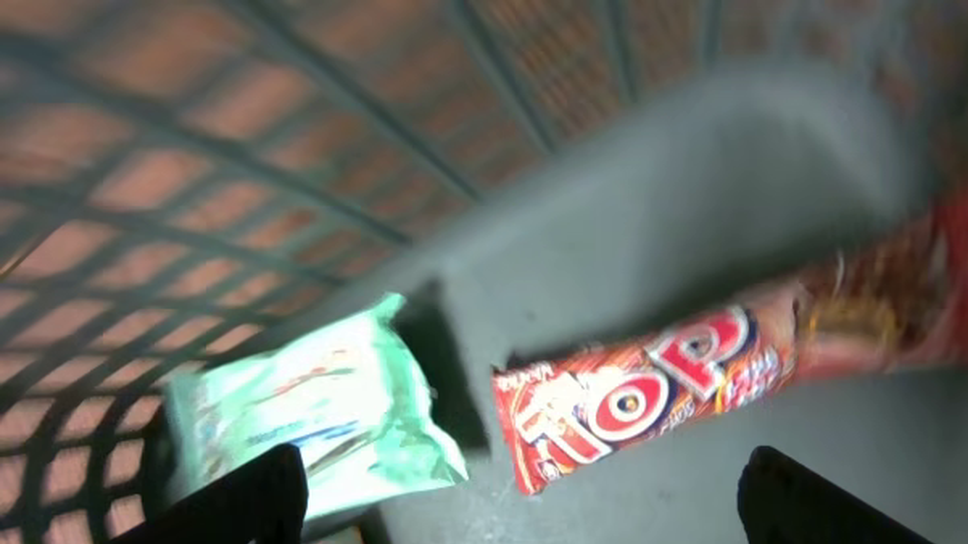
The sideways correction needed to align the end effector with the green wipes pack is 0.077 m to the left.
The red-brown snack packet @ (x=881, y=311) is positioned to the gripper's right.
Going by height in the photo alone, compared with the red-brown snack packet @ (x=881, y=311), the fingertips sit lower.
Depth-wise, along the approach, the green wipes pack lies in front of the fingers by 0.100 m.
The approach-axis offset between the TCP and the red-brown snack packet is 0.081 m.
